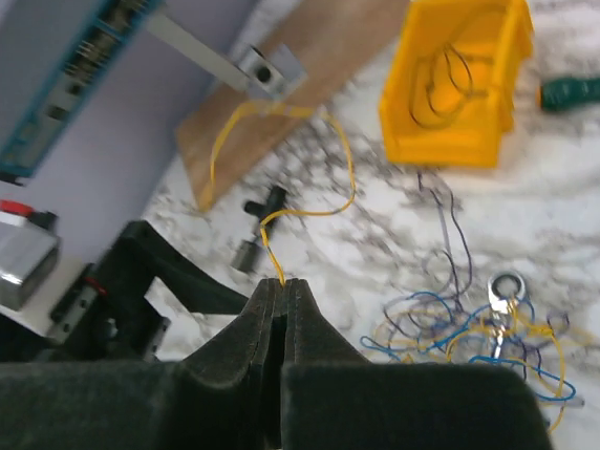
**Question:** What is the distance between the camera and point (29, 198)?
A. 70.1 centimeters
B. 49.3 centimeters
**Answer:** A. 70.1 centimeters

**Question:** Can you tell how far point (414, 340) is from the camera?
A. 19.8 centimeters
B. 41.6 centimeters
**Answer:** B. 41.6 centimeters

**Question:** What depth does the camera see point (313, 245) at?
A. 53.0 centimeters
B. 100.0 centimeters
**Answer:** A. 53.0 centimeters

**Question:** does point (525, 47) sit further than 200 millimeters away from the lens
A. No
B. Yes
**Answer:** B. Yes

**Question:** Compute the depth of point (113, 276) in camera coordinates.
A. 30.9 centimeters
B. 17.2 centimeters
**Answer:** A. 30.9 centimeters

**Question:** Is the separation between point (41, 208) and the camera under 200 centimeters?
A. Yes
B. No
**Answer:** A. Yes

